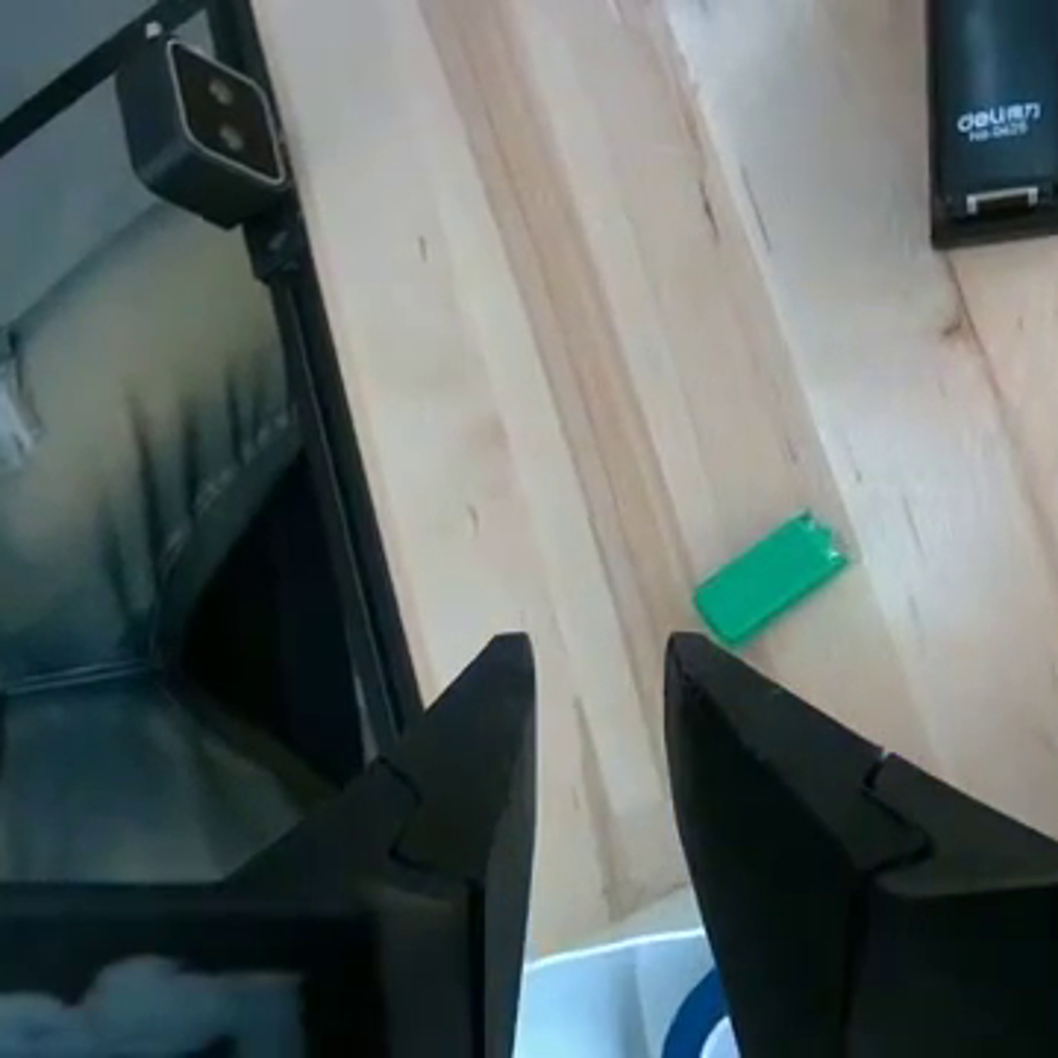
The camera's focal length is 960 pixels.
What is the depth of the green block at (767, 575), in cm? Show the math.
Real size ≈ 1.9 cm
Opposite edges: (745, 547), (791, 607)
Size in the image = sqrt((791 - 745)^2 + (607 - 547)^2) = 76 px
Depth = focal length * real size / size in the image = 960 * 1.9 / 76 = 24.0 cm
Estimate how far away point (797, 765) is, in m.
0.077
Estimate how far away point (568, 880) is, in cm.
28.2
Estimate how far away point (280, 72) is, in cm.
35.7
